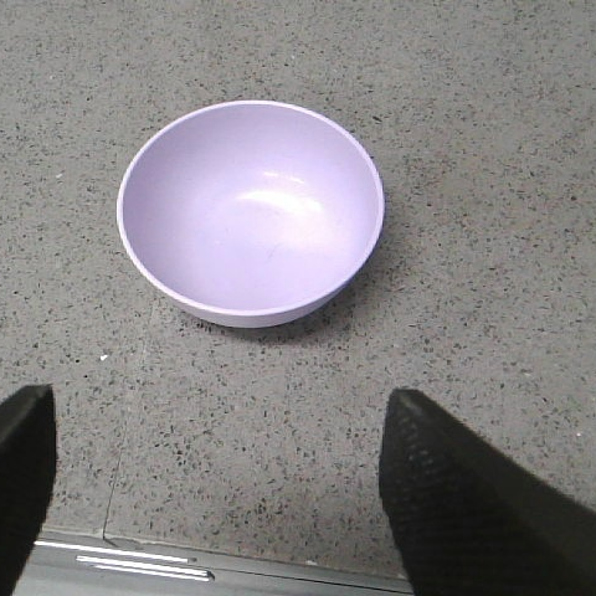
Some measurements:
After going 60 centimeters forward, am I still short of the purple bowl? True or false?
False
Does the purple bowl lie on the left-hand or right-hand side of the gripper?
Right, as far as I can tell.
